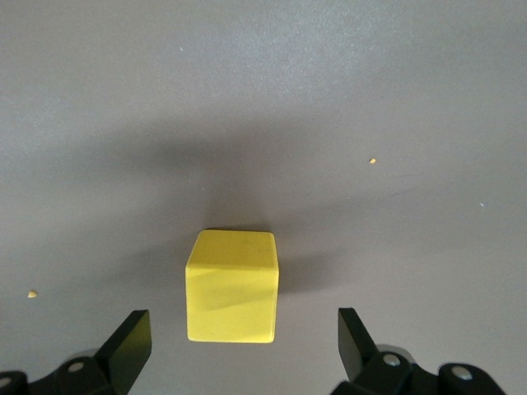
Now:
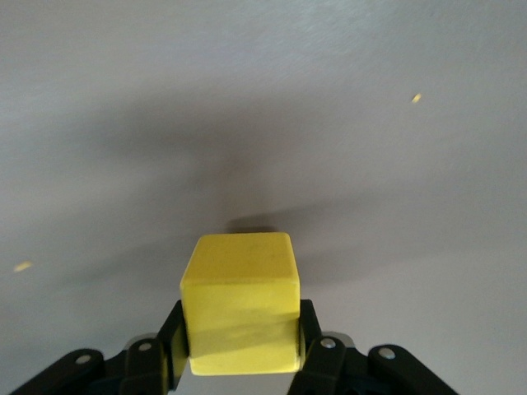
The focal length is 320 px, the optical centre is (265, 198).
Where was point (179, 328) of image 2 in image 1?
on the gripper
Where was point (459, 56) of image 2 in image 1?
[402, 126]
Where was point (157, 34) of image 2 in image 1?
[162, 105]
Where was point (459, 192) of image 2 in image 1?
[408, 232]
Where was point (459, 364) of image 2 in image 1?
hidden
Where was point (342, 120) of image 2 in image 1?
[310, 173]
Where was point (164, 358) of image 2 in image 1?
on the gripper
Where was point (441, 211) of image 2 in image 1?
[394, 247]
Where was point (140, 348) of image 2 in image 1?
on the gripper
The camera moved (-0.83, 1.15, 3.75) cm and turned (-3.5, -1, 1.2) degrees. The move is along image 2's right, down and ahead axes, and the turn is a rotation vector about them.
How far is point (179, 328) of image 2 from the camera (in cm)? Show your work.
Match in image 1: it moves with the camera, so can't triangulate
Depth ≈ 13.2 cm
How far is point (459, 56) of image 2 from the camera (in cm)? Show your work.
Match in image 1: (402, 126)
Lens distortion: small
Corrected for the turn = (402, 126) rotated by (3.5, 1, -1.2) degrees = (409, 102)
Parallax in x = 409 - 459 = -50 px
Pixels from centre = 409 - 265 = 144 px
Depth = (focal length * move right - pixels from centre * move ahead) / parallax = (320 * (-0.83) - 144 * 3.75) / (-50) = (-265.6 - 540) / (-50) = -805.6 / (-50) = 16.1 cm
